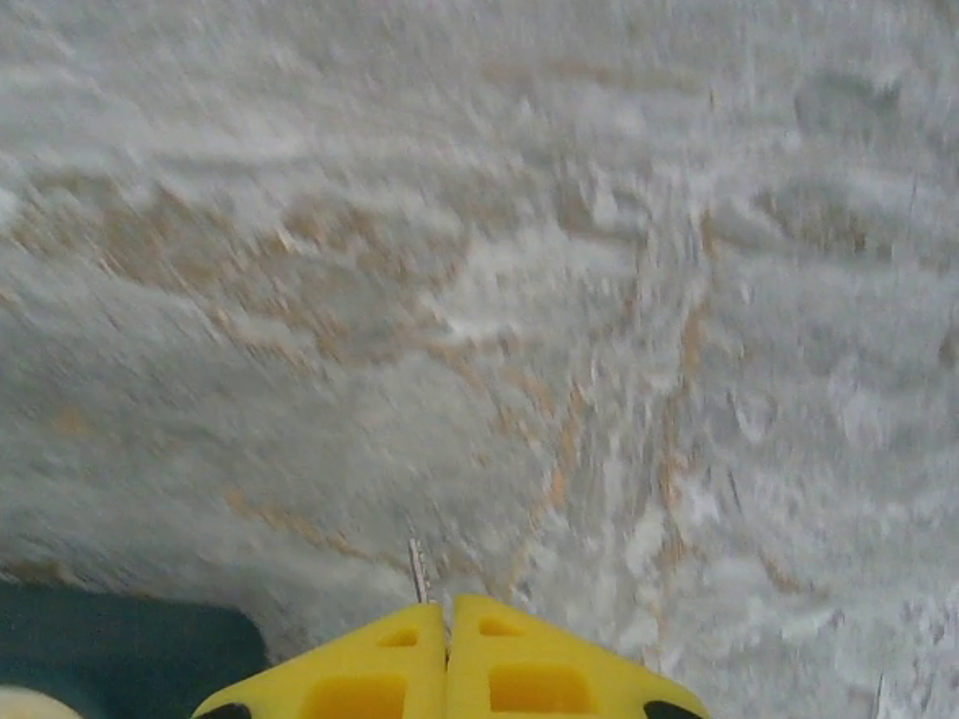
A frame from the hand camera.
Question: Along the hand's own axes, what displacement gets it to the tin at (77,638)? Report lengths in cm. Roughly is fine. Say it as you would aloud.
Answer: Eight centimetres left, four centimetres down, four centimetres forward

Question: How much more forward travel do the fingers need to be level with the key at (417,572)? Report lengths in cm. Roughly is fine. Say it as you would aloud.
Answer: Five centimetres

